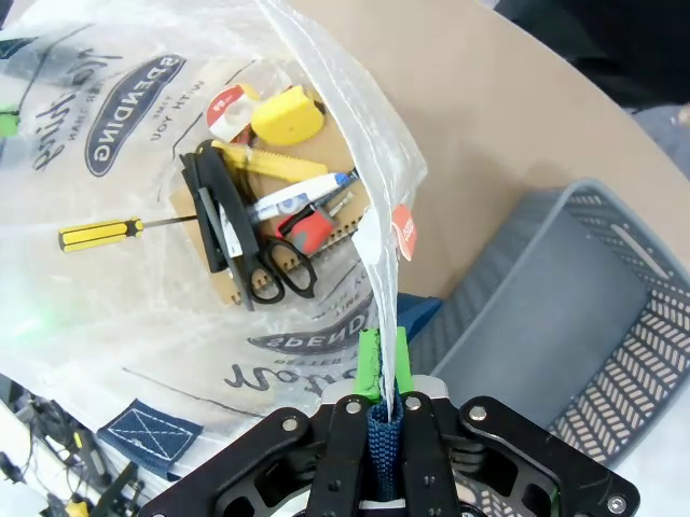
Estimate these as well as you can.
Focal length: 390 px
From the lens, the spot at (596,139) is about 34.5 centimetres away.
The spot at (449,206) lies at roughly 37.6 centimetres from the camera.
In camera coordinates, the spot at (522,184) has a depth of 36.4 centimetres.
The spot at (609,309) appears at a camera distance of 36.5 centimetres.
